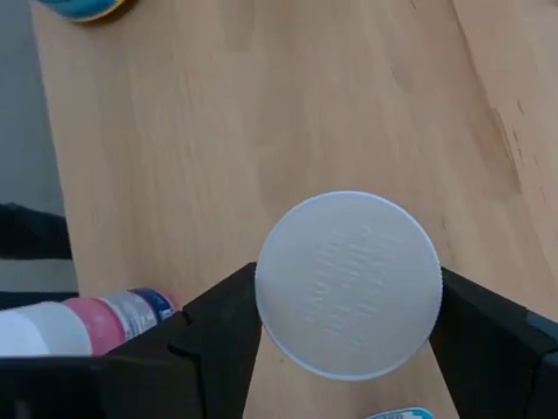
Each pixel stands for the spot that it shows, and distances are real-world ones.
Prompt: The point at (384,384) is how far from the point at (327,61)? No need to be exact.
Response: approx. 6 in

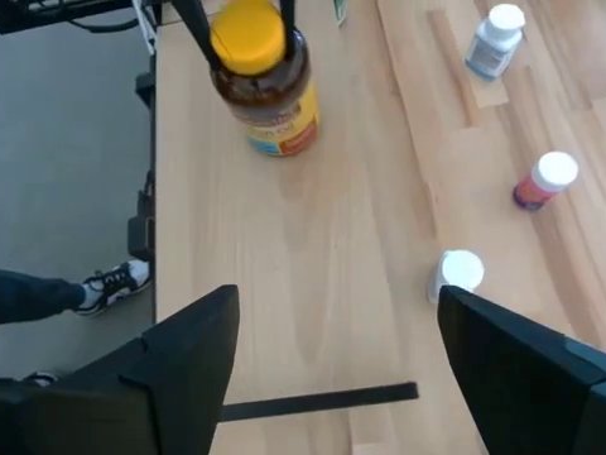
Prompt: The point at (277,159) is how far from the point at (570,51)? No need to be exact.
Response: approx. 18 in

